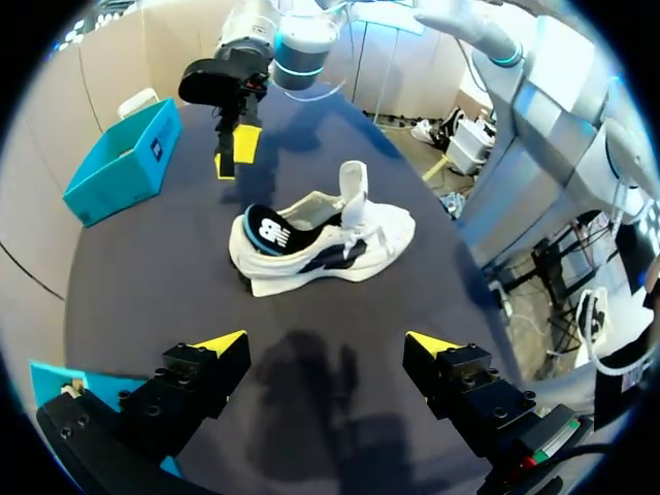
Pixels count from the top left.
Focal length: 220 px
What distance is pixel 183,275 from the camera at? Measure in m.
Maybe 0.31 m.

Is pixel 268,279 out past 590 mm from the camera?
No

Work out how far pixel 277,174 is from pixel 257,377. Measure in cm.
About 39 cm, straight-line.

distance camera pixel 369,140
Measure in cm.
Around 55 cm.

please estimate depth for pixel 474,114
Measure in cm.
180 cm.

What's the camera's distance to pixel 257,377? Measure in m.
Estimated at 0.25 m.

